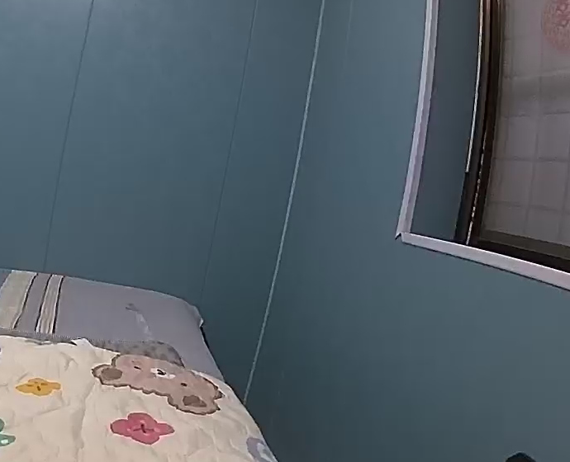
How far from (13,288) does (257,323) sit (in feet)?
3.10

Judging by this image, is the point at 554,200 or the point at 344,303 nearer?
the point at 554,200

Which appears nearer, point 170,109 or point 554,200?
point 554,200

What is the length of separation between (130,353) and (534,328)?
0.72 m

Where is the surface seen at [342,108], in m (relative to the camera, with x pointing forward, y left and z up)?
(1.660, -0.204, 0.409)

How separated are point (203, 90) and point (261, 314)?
0.89 metres

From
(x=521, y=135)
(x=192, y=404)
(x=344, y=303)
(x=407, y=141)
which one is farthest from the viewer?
(x=344, y=303)

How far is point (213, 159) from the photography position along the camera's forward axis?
186.8cm

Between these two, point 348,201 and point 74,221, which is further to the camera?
point 74,221

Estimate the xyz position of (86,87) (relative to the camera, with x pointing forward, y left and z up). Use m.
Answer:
(1.702, 0.679, 0.550)

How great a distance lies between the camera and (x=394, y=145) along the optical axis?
51.51 inches

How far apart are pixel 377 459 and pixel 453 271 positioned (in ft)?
1.45

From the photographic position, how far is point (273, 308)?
191.0 centimetres

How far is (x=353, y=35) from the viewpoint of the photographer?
5.423ft

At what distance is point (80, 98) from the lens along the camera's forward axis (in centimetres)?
169.8

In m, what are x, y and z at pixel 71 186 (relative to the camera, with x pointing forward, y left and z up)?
(1.709, 0.749, 0.179)

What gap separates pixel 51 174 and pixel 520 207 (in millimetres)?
1495

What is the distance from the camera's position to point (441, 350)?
3.140 feet

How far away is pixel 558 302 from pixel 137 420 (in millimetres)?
665

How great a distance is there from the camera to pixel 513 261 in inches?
32.68

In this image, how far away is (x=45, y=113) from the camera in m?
1.66

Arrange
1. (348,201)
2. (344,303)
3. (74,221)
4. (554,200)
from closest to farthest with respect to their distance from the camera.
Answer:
(554,200) → (344,303) → (348,201) → (74,221)

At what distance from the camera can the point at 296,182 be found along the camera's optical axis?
6.391 ft
